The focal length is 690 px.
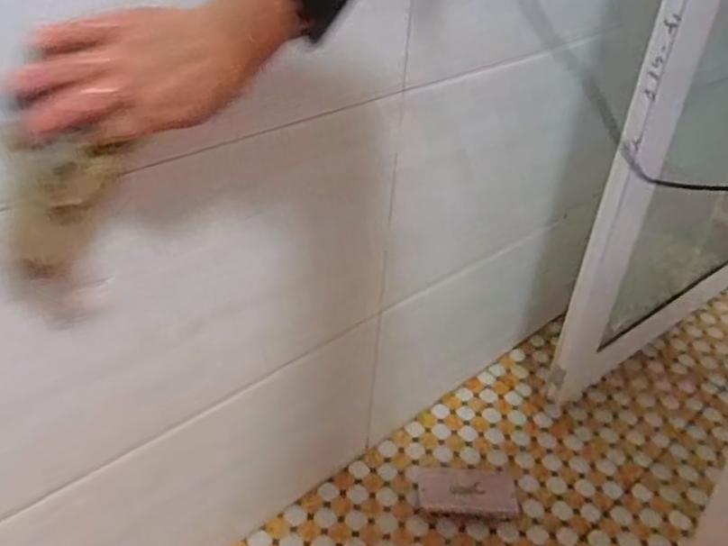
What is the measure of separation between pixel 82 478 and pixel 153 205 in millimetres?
287

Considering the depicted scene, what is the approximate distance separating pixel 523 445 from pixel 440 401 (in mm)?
148

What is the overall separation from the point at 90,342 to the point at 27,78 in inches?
9.55

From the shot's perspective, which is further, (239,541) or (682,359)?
(682,359)

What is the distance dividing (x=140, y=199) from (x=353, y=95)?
0.236 m

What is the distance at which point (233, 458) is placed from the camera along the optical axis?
2.732 feet

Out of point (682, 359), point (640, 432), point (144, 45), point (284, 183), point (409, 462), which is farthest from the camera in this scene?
point (682, 359)

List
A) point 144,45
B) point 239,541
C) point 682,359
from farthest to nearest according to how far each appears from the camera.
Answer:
point 682,359 → point 239,541 → point 144,45

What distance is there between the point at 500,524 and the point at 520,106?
1.879 ft

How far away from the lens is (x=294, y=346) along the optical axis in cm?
79.8

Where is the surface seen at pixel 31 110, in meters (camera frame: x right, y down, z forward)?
(-0.217, -0.106, 0.449)

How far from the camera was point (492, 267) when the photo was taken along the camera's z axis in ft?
3.422

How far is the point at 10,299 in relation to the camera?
0.521 meters

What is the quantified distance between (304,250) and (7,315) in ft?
1.003

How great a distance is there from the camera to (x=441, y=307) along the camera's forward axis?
996 mm

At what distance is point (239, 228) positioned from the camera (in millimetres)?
659

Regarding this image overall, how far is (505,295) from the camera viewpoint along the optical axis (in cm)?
113.1

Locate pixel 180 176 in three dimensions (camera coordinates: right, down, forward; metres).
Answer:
(-0.153, -0.081, 0.574)

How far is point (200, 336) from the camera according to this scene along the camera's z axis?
0.687 m

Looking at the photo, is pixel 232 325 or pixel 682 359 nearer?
pixel 232 325

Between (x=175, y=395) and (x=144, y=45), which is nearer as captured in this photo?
(x=144, y=45)

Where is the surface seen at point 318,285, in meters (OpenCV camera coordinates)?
(-0.052, 0.014, 0.781)

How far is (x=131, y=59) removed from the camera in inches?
18.00
